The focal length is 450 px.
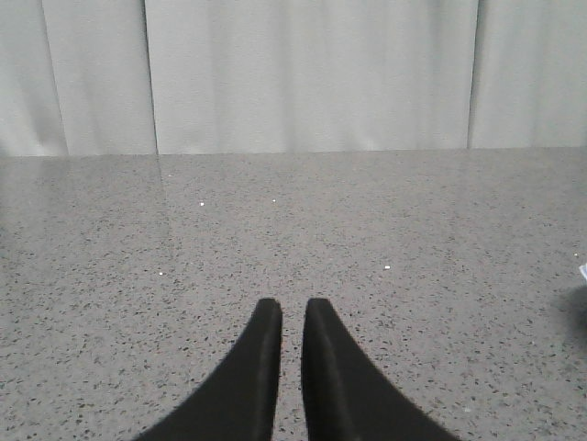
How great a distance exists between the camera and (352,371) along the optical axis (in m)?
0.080

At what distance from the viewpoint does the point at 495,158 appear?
592 millimetres

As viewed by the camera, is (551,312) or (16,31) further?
(16,31)

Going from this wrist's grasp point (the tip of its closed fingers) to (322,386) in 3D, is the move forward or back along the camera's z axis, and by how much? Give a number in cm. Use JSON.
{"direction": "back", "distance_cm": 3.6}

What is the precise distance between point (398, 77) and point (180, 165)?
310mm

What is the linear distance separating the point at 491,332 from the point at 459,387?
2.13 inches

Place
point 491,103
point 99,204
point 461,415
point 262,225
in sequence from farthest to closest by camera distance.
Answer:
1. point 491,103
2. point 99,204
3. point 262,225
4. point 461,415

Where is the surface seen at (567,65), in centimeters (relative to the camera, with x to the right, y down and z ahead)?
(38.0, -19.0, 63.5)

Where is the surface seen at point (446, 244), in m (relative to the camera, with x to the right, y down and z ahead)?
(0.123, 0.034, 0.368)

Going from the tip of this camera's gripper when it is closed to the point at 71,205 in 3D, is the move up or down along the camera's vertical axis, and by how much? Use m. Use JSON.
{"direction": "up", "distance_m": 0.030}

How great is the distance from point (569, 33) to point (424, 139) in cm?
23.7

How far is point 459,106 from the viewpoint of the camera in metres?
0.623

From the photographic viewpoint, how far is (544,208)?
437mm

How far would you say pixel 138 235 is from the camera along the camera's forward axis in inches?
15.33

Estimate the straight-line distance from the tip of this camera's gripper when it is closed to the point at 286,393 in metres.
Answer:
0.121

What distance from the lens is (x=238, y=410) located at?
6.7 cm

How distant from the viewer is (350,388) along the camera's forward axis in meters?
0.075

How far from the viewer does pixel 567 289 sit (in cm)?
30.4

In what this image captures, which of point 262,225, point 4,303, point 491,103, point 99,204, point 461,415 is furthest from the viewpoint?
point 491,103

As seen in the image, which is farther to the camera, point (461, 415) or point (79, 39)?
point (79, 39)

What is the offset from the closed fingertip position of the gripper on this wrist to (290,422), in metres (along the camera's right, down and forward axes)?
(-0.001, 0.066, 0.090)

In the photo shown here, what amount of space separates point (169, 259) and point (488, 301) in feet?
0.751

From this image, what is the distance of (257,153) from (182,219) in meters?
0.229

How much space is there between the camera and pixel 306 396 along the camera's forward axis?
100 mm

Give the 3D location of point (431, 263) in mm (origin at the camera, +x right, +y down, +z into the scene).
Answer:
(103, 46, 339)

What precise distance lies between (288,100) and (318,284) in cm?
36.4

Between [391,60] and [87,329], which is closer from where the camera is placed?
[87,329]
